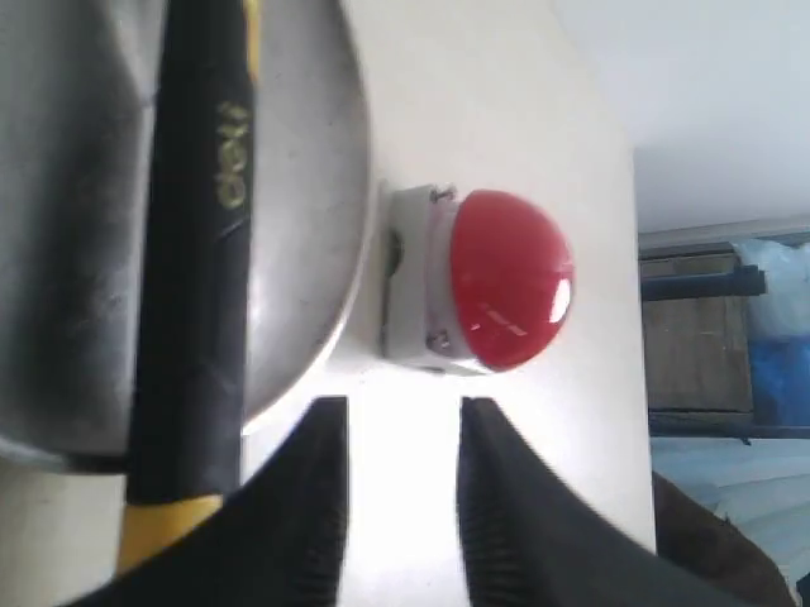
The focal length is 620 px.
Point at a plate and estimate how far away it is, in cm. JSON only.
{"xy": [304, 190], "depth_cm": 24.1}
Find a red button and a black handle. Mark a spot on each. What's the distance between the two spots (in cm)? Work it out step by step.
Red button: at (506, 278), depth ≈ 28.0 cm
Black handle: at (196, 253), depth ≈ 14.8 cm
Difference in the image plane ≈ 9.6 cm
Depth difference = 28.0 - 14.8 = 13.2 cm
Straight-line distance = √(difference in the image plane² + depth difference²) = √(9.6² + 13.2²) = 16.3 cm
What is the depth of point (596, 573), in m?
0.06
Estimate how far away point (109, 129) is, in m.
0.17
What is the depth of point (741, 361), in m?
3.38
